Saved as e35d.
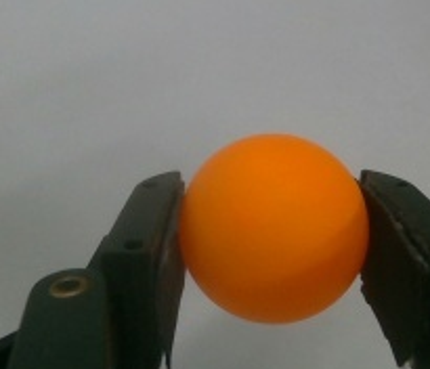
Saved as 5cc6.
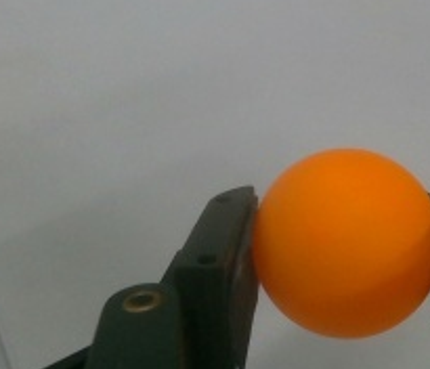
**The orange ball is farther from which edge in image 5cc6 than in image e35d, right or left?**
Left.

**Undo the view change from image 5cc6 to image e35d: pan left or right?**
Left.

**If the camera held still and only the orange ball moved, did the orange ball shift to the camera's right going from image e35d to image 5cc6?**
Yes.

